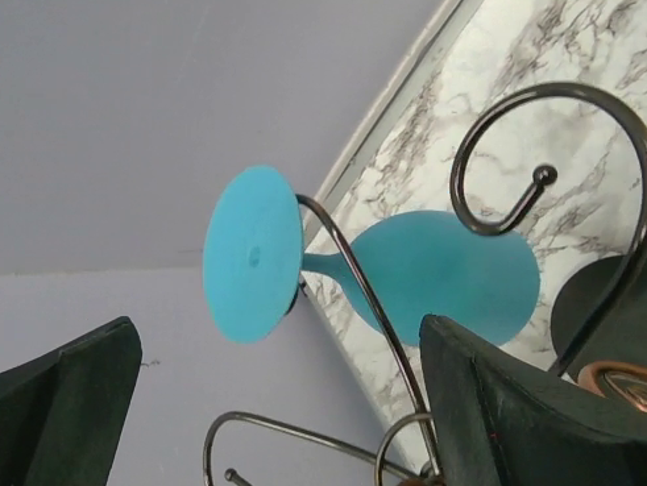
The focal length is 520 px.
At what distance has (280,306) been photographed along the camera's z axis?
19.5 cm

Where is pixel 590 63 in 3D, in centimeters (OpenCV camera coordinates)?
(22.3, -14.9, 44.1)

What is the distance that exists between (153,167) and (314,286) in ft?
0.87

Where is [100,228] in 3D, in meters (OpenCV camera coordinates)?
(-0.245, -0.016, 0.559)

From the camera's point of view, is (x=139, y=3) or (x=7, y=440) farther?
(x=139, y=3)

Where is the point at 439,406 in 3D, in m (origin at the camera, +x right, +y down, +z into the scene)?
(0.029, 0.041, 0.130)

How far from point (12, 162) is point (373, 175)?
376 millimetres

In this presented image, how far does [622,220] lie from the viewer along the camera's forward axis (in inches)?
16.58

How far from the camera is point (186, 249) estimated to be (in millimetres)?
654

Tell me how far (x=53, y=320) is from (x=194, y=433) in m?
0.19

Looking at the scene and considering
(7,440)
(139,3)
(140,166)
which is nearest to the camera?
(7,440)

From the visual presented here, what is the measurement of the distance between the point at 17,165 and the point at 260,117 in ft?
0.79

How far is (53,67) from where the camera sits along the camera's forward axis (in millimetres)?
412

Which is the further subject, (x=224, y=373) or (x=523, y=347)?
(x=224, y=373)

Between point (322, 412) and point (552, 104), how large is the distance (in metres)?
0.41

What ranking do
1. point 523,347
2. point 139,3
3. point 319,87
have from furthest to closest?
1. point 319,87
2. point 523,347
3. point 139,3

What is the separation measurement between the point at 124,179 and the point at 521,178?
39.1 centimetres

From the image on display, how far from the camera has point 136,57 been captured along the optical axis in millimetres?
441

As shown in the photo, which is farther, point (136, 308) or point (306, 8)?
point (136, 308)

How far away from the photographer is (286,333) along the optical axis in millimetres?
680

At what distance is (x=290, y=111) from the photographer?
1.872 feet

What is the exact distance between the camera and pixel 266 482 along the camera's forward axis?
1.678ft

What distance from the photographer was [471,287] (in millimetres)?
253
